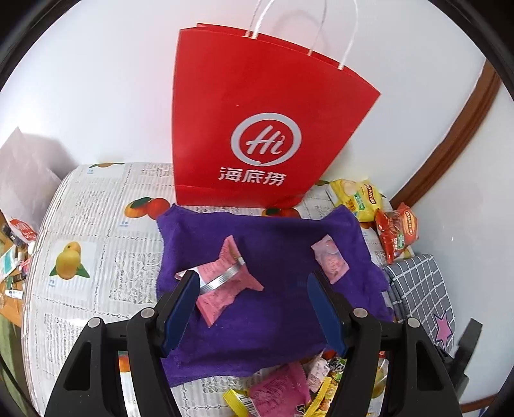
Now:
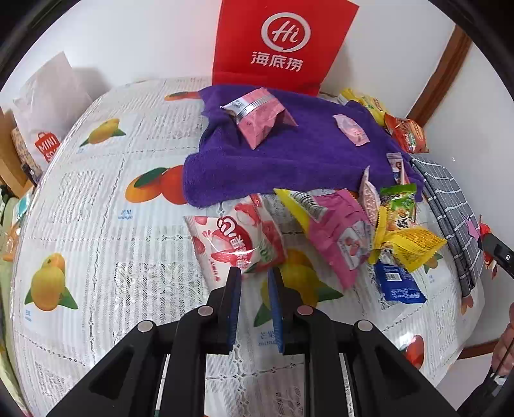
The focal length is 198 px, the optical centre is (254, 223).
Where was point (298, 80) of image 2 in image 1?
[279, 194]
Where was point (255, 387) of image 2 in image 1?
out of view
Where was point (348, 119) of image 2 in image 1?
[329, 245]
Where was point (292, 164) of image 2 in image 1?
[241, 369]
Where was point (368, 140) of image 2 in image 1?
[347, 269]
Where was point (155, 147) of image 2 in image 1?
[119, 310]
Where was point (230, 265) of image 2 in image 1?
out of view
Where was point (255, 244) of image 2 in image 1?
out of view
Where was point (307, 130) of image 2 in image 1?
[276, 276]
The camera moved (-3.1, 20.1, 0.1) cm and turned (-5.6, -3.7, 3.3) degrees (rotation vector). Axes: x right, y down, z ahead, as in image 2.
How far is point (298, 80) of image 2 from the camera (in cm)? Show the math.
In image 1: (279, 194)
Lens distortion: too large to triangulate
Estimated depth ≈ 31.1 cm
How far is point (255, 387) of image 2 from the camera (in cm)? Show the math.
In image 1: out of view, so can't triangulate
Estimated depth ≈ 11.1 cm
